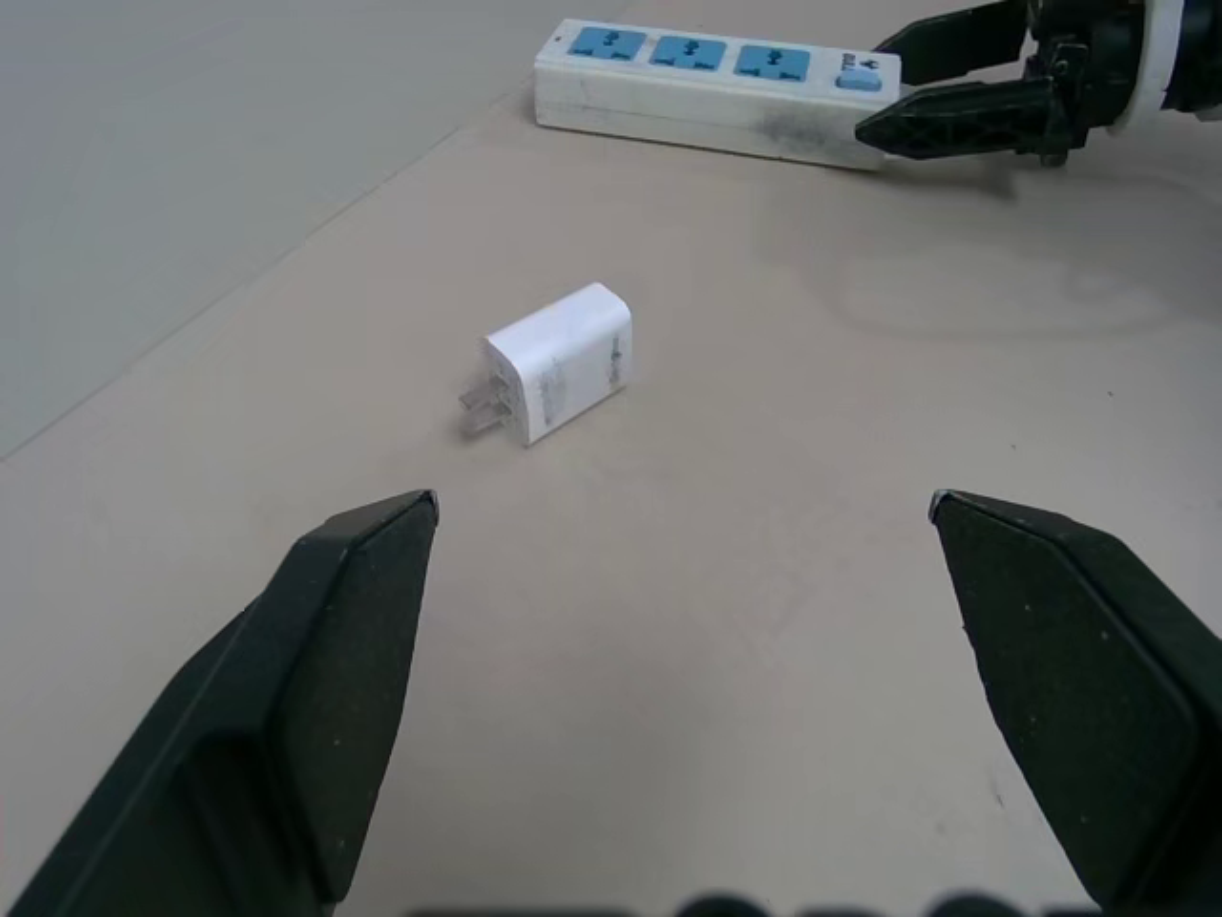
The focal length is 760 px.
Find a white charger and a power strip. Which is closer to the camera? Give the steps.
White charger: at (558, 362), depth ≈ 23.1 cm
Power strip: at (774, 100), depth ≈ 33.6 cm
Comparison: 23.1 < 33.6
Closer to the camera: white charger
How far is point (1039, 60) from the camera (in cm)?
29.9
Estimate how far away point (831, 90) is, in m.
0.332
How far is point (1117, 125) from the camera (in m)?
0.296
